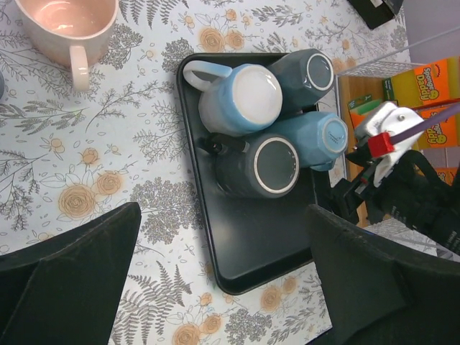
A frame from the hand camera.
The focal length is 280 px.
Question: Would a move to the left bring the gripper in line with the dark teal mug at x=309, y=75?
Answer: No

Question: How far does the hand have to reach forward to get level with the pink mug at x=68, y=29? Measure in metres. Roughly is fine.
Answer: Approx. 0.26 metres

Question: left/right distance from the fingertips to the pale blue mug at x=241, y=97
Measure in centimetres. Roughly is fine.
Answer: 2 centimetres to the right

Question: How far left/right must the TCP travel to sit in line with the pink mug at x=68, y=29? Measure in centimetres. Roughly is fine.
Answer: 18 centimetres to the left

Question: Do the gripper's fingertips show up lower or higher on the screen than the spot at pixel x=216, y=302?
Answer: Higher

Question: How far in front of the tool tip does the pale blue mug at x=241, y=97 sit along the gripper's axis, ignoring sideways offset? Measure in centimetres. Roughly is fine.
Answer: Approx. 20 centimetres

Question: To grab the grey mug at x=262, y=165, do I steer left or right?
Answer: Right

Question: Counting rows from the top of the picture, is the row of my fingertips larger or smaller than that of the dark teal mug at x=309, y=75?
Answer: Larger

